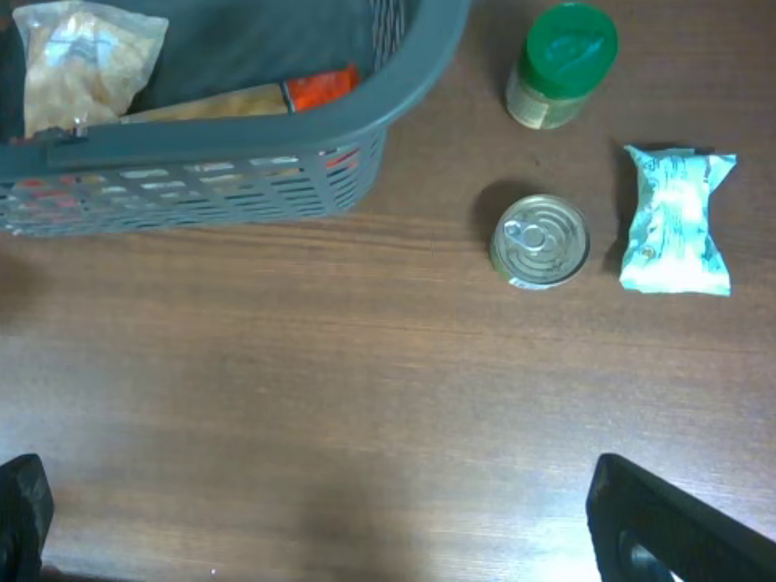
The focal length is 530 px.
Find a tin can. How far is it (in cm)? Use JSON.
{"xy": [540, 241], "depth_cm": 42.9}
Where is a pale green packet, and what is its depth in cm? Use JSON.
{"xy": [673, 264], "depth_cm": 41.5}
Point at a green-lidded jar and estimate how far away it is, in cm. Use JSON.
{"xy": [569, 54], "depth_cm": 38.9}
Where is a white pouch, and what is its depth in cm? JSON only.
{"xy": [94, 42], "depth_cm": 48.4}
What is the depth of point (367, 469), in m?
0.455
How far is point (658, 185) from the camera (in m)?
0.421
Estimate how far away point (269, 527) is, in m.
0.460
